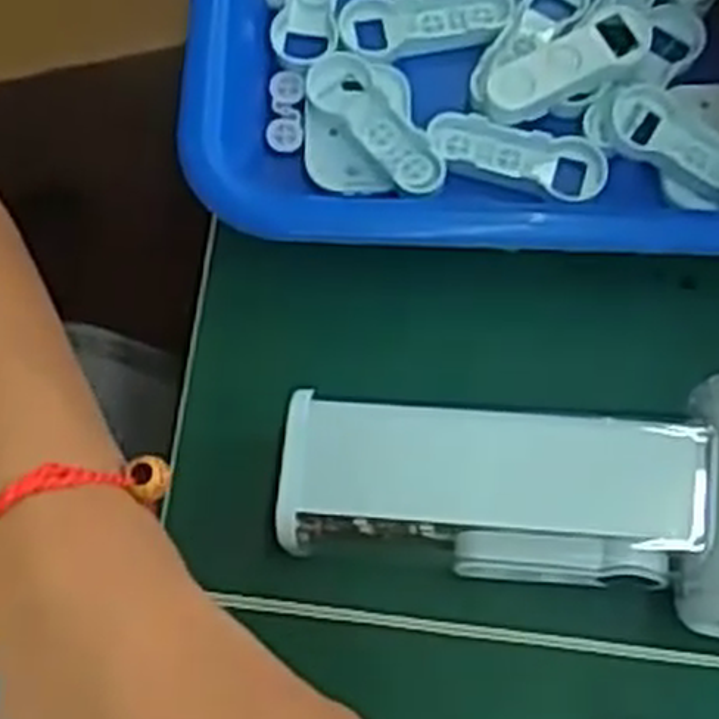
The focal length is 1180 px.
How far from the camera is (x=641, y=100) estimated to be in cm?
32.6

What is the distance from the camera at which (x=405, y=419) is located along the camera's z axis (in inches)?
11.45

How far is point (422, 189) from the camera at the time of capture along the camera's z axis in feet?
1.048

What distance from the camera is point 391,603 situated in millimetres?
302

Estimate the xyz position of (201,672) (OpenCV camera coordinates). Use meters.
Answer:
(-0.030, 0.059, 0.221)

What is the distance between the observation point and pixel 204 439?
0.322 meters

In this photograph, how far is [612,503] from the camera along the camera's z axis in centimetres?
27.3

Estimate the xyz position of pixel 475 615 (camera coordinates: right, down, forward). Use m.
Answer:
(0.030, 0.066, 0.301)

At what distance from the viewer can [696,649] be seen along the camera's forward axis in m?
0.299

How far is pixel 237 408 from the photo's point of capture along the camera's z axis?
0.323 meters

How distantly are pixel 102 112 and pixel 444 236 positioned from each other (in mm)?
353

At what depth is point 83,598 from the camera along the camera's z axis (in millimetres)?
222

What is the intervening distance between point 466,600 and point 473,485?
0.126 ft

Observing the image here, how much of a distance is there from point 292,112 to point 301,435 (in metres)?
0.099

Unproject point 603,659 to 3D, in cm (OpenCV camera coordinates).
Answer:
(6.2, 7.7, 29.9)

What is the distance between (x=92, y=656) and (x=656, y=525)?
13.0 centimetres

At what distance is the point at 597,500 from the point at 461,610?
5.1cm
